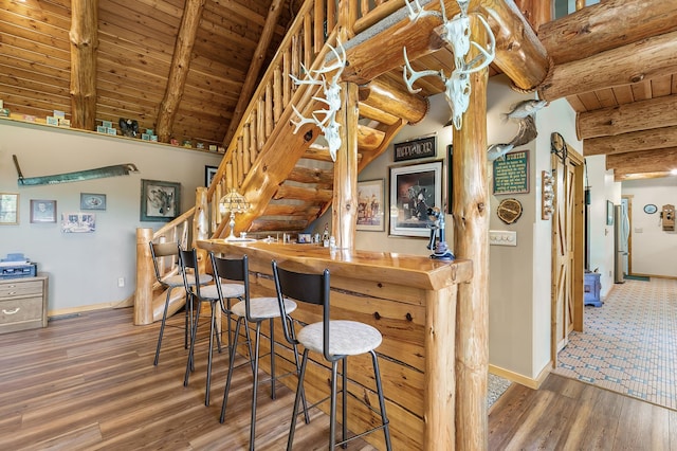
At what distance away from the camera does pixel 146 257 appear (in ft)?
13.2

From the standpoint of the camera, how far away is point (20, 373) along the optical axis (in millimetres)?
2689

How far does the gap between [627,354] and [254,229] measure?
14.4ft

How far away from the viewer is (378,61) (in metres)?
2.36

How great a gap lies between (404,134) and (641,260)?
342 inches

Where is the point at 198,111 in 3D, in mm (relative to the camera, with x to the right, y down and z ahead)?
(-2305, -1870, 5285)

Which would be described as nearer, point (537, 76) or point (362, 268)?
point (362, 268)

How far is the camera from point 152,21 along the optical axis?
422 cm

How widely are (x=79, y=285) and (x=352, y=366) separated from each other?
4.39 m

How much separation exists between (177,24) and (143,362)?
13.9 ft

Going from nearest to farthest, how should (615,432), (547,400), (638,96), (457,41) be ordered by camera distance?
(457,41) < (615,432) < (547,400) < (638,96)

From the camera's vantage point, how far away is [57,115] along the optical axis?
4355 mm

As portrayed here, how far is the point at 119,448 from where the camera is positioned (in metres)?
1.83

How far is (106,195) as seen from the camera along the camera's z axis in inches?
183

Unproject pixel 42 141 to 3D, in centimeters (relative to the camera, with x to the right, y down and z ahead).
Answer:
(-385, -110, 419)

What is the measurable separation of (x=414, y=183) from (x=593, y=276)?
3748 millimetres

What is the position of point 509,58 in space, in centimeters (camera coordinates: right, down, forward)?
(116, -113, 218)

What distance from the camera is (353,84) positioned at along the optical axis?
2650mm

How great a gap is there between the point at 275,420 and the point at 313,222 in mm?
3093

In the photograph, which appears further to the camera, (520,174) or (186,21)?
(186,21)

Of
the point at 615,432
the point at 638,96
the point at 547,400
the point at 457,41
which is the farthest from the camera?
the point at 638,96

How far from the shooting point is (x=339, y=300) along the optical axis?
2037 millimetres
